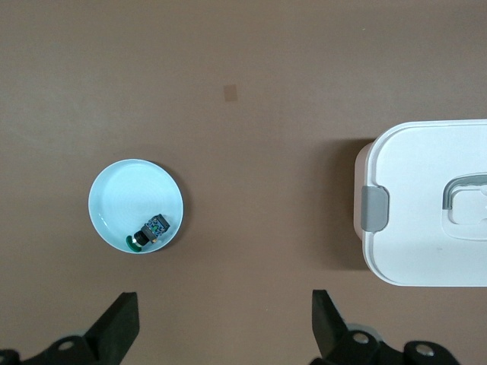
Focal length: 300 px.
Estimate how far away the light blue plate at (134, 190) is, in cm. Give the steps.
Physical size ≈ 18.5 cm
Edge pixels: (101, 172), (169, 240)
Apparent size = √((169 − 101)² + (240 − 172)²) = 96 px
Depth = focal length × physical size ÷ apparent size = 300 × 18.5 ÷ 96 = 57.8 cm
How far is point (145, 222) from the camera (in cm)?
58.3
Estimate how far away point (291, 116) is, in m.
0.553
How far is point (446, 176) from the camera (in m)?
0.406
